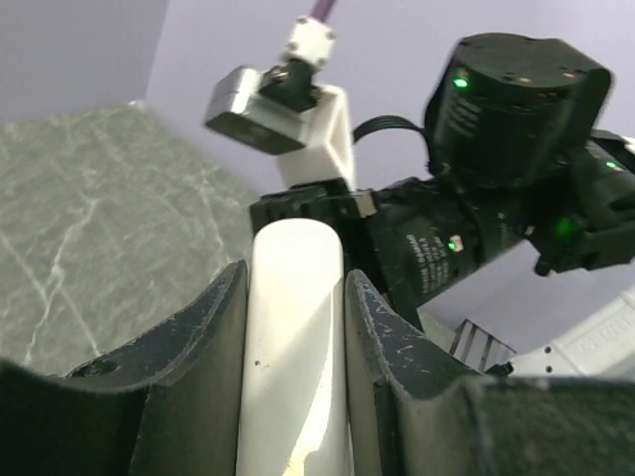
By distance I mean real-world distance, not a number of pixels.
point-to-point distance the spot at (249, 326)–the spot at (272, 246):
4.7 centimeters
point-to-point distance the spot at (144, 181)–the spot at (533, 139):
64.0 centimeters
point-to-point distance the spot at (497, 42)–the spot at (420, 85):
50.5 centimeters
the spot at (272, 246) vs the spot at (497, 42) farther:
the spot at (497, 42)
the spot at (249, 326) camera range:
9.8 centimeters
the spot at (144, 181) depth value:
74.8 centimeters
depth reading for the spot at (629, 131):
61.8 centimeters
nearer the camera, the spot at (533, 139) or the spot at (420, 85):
the spot at (533, 139)
